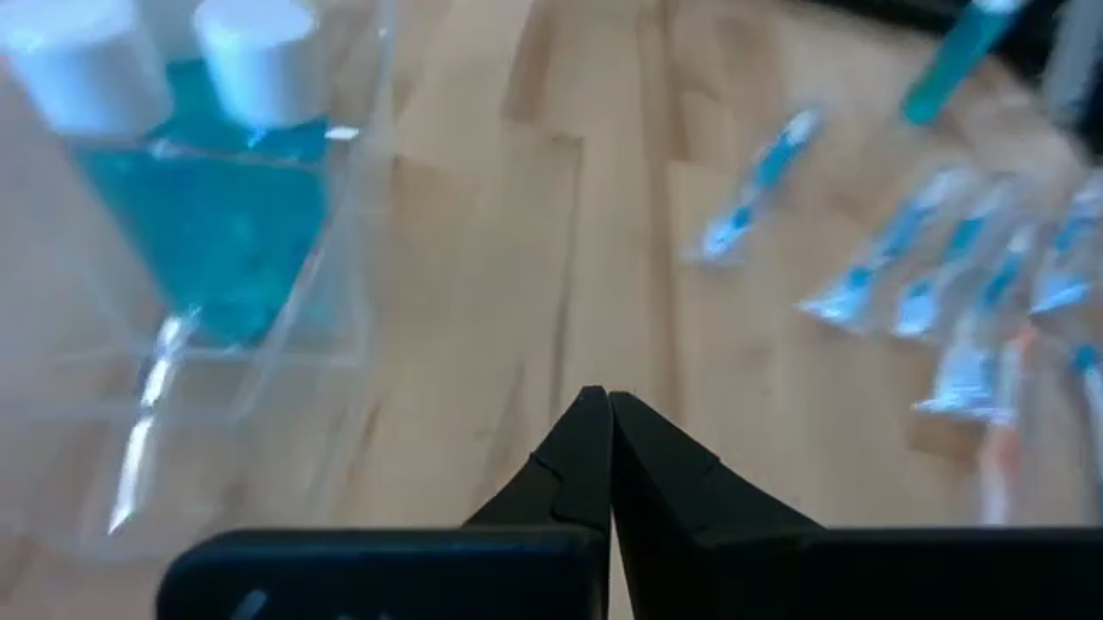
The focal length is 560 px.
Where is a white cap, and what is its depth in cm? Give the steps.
Location: (259, 35)
Edges: (209, 64), (324, 64)
Apparent size = 324 − 209 = 115 px
Actual size ≈ 2.1 cm
Depth = focal length × actual size / apparent size = 560 × 2.1 / 115 = 10.2 cm
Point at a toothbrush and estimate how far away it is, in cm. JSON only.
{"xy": [726, 231], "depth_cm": 22.6}
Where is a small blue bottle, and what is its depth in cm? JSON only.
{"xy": [974, 42], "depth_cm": 32.2}
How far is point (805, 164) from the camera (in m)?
0.28
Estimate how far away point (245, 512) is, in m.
0.13
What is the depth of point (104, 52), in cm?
9.3
